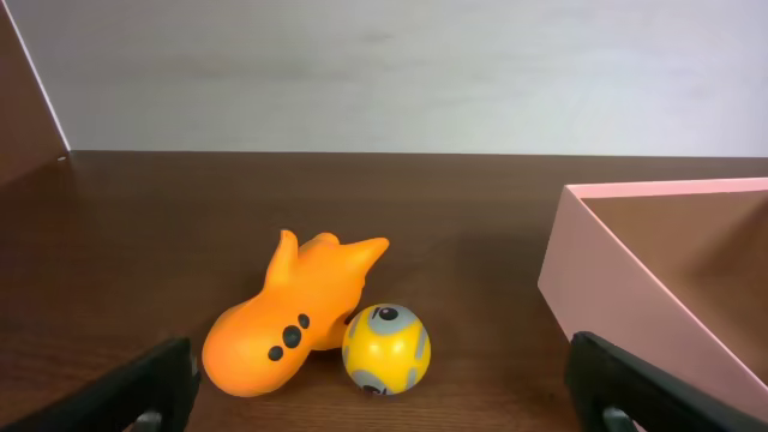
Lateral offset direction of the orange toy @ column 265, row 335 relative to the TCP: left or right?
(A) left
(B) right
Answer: A
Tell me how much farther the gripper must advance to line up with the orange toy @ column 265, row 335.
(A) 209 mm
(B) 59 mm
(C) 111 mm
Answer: C
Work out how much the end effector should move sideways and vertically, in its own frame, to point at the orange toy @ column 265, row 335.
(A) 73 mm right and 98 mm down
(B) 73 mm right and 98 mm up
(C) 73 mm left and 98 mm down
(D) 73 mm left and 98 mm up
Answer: C
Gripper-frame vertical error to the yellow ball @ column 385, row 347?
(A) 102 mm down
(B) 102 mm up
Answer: A
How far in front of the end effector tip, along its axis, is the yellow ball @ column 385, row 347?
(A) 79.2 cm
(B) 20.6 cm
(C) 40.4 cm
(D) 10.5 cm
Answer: D
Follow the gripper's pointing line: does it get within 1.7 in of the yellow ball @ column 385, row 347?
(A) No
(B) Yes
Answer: A
